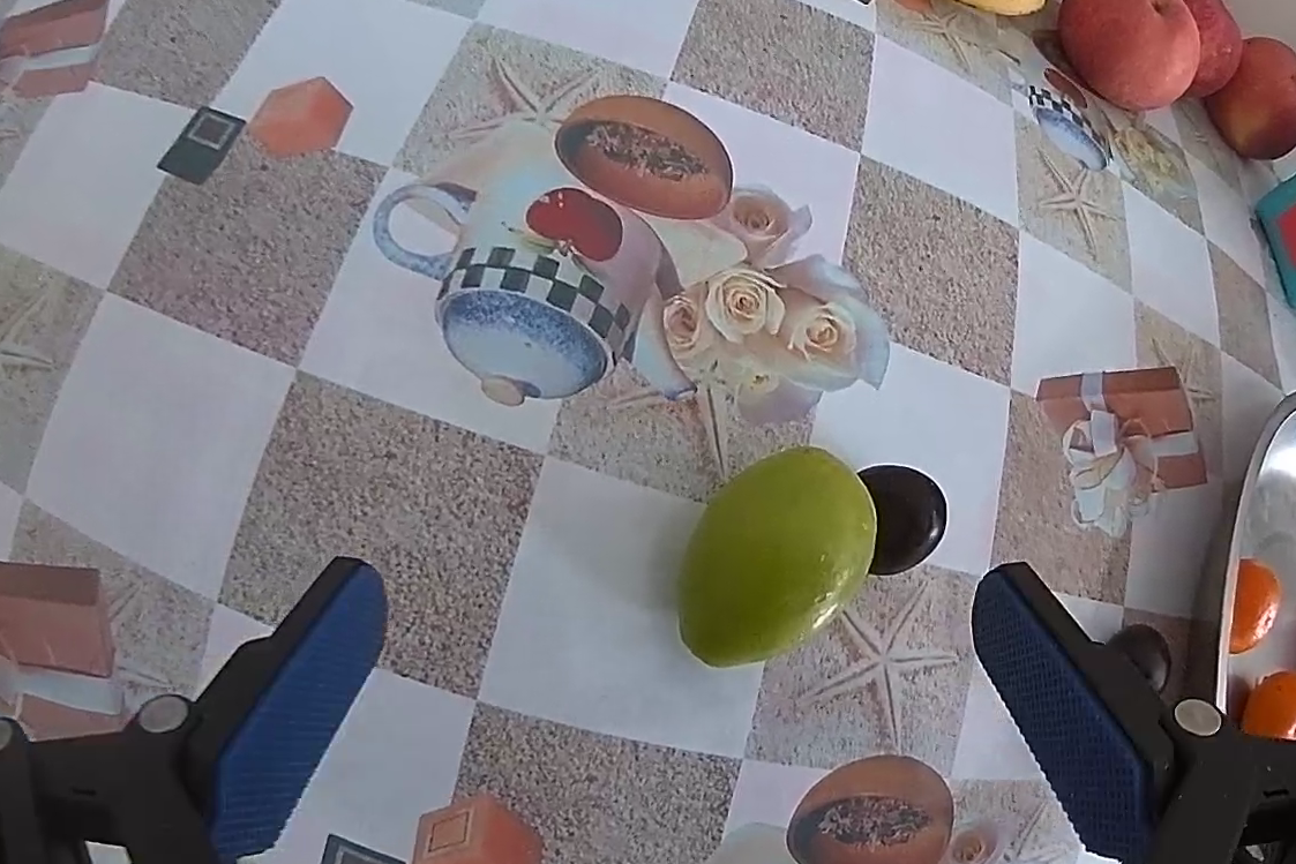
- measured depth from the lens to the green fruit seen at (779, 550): 14.1 centimeters
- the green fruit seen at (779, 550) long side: 5.3 centimeters
